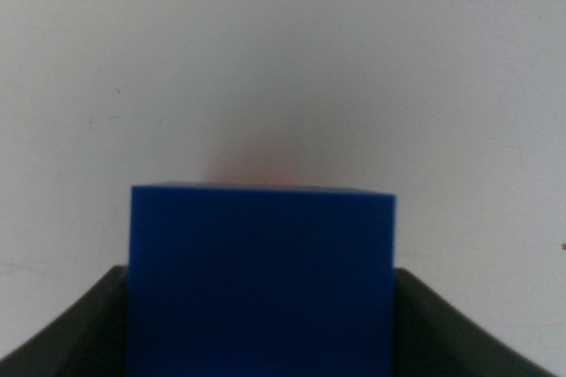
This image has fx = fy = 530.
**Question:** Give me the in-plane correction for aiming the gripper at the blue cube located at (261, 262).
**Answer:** 0.1 cm to the right and 1.3 cm up.

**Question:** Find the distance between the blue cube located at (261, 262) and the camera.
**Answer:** Roughly 11.1 cm.

